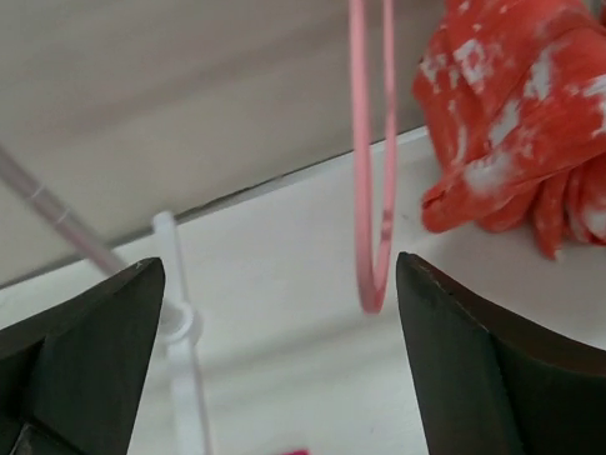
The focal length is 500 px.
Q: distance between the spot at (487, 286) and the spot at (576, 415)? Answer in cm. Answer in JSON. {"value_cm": 51.2}
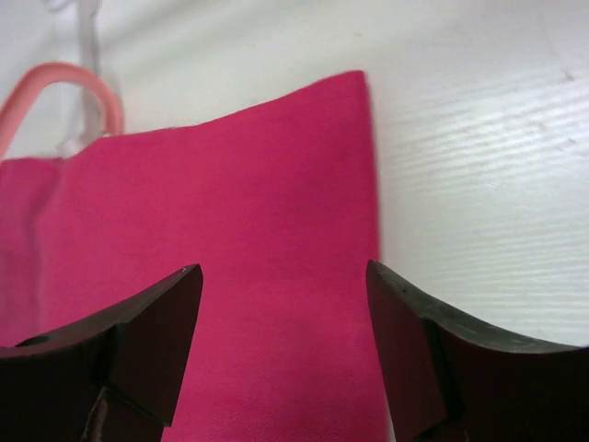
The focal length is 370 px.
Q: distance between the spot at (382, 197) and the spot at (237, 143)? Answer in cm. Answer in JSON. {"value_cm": 11.4}
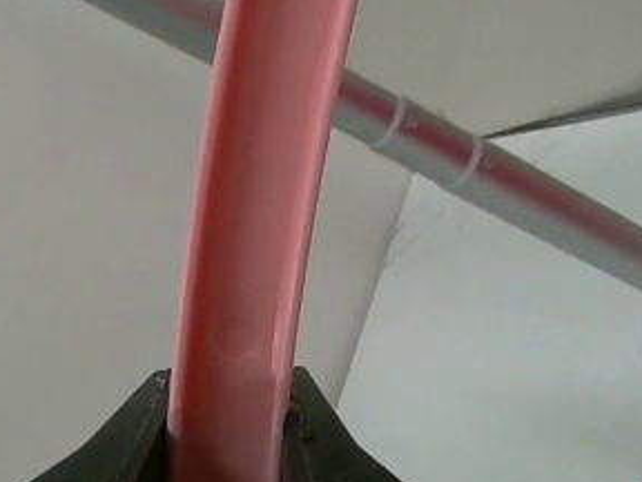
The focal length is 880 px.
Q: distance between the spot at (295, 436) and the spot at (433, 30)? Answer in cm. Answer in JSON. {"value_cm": 61.4}
